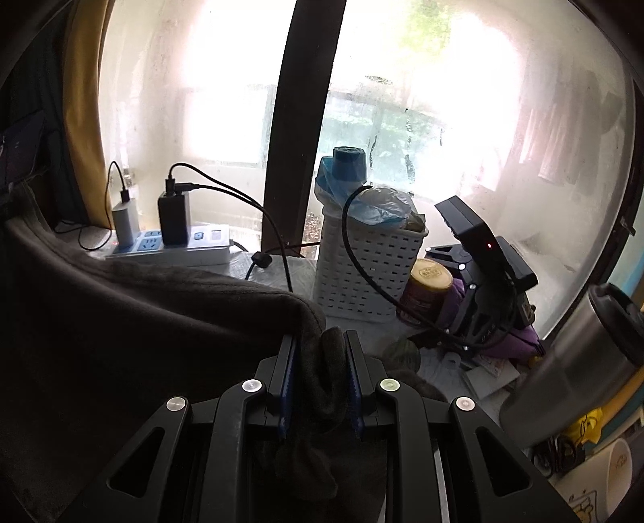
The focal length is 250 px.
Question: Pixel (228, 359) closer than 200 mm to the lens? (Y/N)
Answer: Y

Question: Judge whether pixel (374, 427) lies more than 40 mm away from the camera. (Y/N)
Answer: Y

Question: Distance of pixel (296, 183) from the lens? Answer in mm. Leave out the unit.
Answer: 315

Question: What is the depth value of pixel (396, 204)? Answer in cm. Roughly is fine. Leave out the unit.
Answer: 18

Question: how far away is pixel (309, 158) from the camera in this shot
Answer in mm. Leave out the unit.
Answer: 296

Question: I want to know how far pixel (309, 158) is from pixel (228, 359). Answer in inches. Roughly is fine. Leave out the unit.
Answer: 10

